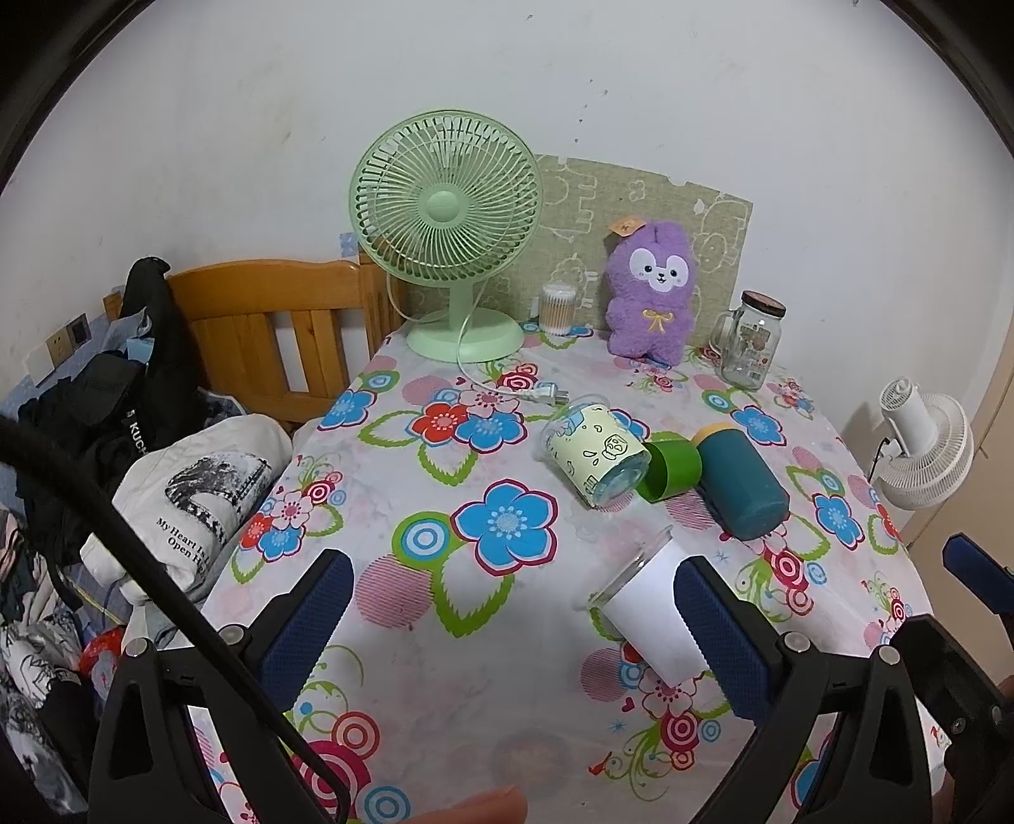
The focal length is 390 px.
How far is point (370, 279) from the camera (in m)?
0.581
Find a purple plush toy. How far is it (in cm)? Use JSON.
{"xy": [649, 270], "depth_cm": 50.2}
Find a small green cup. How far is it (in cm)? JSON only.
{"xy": [673, 470], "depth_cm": 30.9}
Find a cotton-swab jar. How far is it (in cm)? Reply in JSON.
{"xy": [558, 302], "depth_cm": 57.8}
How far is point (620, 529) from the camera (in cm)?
31.3
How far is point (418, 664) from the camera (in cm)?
21.6
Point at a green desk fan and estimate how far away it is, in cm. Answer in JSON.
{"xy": [445, 196], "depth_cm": 34.4}
